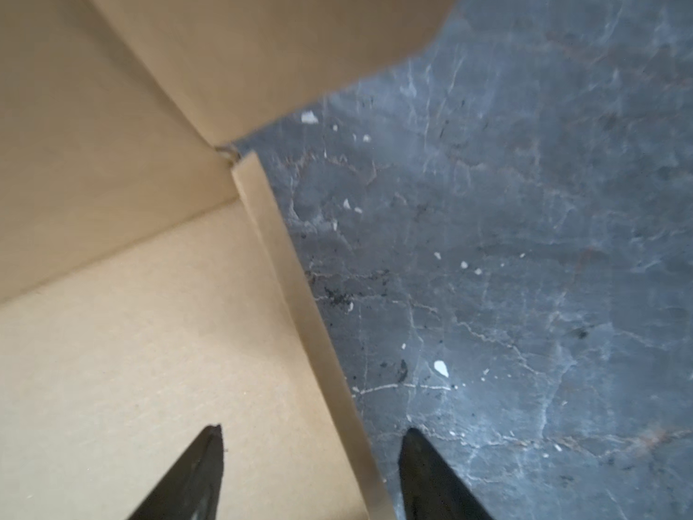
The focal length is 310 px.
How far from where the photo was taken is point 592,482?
17.4 cm

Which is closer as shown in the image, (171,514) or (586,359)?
(171,514)

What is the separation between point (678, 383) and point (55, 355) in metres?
0.297

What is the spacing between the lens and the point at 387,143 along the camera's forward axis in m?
0.139

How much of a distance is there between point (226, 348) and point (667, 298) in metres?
0.214

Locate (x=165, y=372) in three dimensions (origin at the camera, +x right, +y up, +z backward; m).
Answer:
(-0.079, -0.046, -0.128)

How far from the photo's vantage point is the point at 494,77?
0.145m

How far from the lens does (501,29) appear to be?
14.4 centimetres

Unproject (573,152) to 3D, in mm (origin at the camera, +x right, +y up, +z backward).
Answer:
(102, 46, -155)

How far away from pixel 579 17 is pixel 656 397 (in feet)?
0.575

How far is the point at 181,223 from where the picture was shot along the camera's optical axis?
4.91 inches

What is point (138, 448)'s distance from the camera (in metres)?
0.129

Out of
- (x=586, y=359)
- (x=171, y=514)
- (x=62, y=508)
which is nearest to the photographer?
(x=171, y=514)

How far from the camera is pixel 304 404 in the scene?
14.1 cm

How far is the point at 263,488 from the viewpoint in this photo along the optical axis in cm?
14.0

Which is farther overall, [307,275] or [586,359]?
[586,359]

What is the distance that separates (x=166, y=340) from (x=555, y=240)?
0.182 metres

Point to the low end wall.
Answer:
(289, 273)
